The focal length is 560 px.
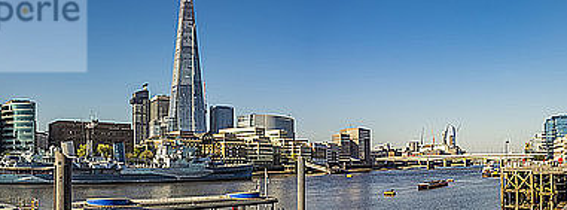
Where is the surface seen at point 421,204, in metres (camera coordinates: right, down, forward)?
(16.96, 12.21, 66.95)

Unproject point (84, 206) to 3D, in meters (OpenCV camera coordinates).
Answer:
(-11.65, 5.94, 32.93)

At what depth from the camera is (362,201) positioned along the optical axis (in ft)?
237

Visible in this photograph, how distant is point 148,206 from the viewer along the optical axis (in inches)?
1317

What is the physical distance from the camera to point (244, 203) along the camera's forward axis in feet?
120

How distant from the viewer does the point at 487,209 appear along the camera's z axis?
58975 millimetres

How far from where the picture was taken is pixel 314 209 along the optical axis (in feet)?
204

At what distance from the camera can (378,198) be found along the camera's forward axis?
3028 inches

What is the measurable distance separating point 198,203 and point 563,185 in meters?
40.6

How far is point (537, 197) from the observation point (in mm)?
59013

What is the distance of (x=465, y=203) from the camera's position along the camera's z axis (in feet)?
219

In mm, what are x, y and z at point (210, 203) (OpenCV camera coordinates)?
(-4688, 6347, 35903)

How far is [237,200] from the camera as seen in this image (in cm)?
3686
